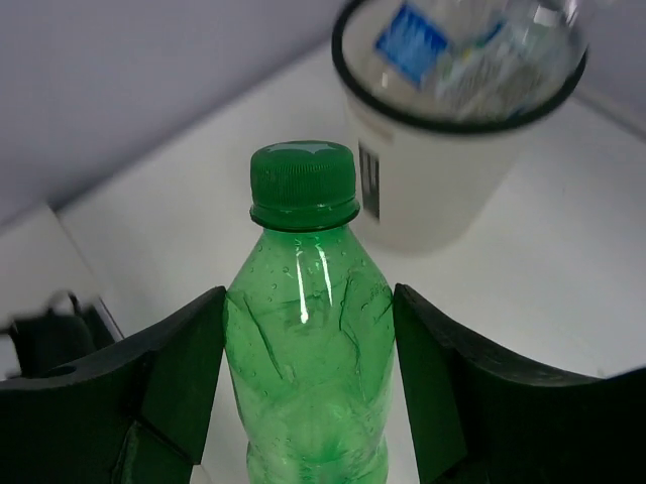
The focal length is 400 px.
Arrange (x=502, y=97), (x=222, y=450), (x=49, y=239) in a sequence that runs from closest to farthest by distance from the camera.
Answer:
(x=502, y=97), (x=222, y=450), (x=49, y=239)

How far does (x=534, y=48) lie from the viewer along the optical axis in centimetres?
29.7

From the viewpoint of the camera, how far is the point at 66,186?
1.789 feet

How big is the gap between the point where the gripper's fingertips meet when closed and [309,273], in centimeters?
3.2

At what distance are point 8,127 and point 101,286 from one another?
0.217 m

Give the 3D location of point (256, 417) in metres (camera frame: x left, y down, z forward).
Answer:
(0.023, 0.058, 0.134)

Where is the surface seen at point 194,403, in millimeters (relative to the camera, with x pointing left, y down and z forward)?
(36, 43, 108)

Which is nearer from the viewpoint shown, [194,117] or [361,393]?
[361,393]

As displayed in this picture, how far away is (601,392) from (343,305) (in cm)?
8.4

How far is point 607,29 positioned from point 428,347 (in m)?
0.644

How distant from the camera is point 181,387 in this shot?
0.325 feet

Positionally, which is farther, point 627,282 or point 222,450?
point 627,282

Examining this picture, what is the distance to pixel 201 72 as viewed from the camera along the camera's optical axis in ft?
1.857

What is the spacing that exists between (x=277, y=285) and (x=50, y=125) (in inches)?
19.92

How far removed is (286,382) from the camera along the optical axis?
0.412ft

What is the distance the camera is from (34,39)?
414 millimetres

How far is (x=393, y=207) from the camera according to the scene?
372mm

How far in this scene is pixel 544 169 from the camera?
574 mm

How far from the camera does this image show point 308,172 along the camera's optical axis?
11.1cm

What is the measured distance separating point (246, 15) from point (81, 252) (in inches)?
16.13

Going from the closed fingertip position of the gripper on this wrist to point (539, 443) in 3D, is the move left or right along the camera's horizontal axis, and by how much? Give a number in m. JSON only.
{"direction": "right", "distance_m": 0.035}

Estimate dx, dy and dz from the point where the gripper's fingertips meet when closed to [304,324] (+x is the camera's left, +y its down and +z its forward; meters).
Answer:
(0.001, 0.005, -0.029)

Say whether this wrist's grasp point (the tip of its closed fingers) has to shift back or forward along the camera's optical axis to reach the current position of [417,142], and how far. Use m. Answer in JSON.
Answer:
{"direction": "forward", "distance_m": 0.139}

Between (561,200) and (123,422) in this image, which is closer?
(123,422)

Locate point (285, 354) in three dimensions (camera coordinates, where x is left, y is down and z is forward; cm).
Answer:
(1.2, 3.4, 12.3)

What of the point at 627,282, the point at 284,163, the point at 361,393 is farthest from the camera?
the point at 627,282

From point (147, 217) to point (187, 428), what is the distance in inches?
21.29
